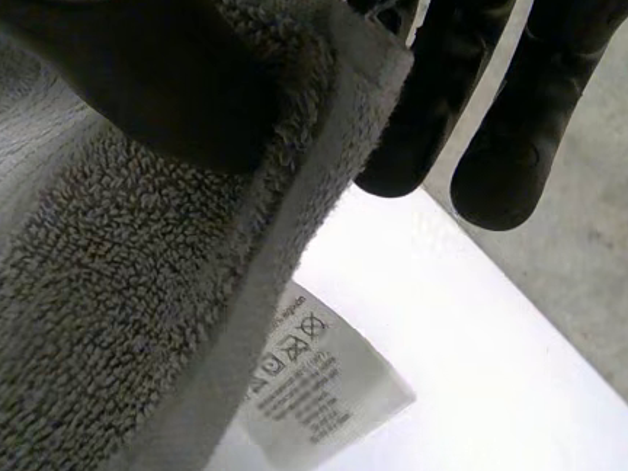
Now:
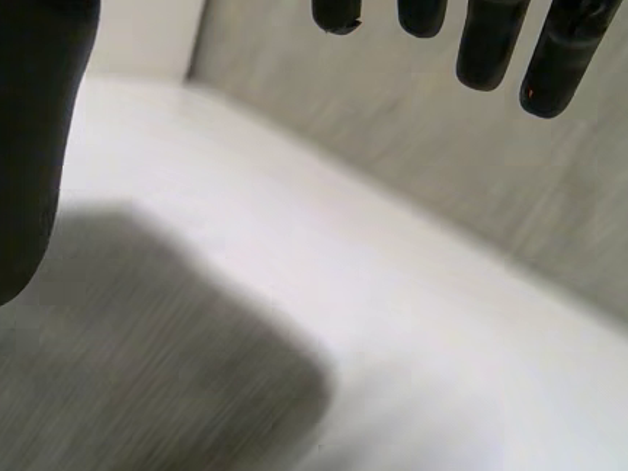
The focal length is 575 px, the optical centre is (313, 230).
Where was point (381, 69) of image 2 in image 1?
out of view
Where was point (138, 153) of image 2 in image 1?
out of view
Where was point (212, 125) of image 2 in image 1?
out of view
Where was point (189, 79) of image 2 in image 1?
out of view
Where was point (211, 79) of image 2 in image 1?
out of view
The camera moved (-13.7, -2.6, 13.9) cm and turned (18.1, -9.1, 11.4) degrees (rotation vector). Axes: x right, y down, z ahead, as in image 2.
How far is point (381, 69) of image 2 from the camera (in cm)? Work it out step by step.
Match in image 1: out of view, so can't triangulate
Depth by eye ≈ 70.8 cm
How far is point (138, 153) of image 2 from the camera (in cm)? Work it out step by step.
Match in image 1: out of view, so can't triangulate
Depth by eye ≈ 60.8 cm
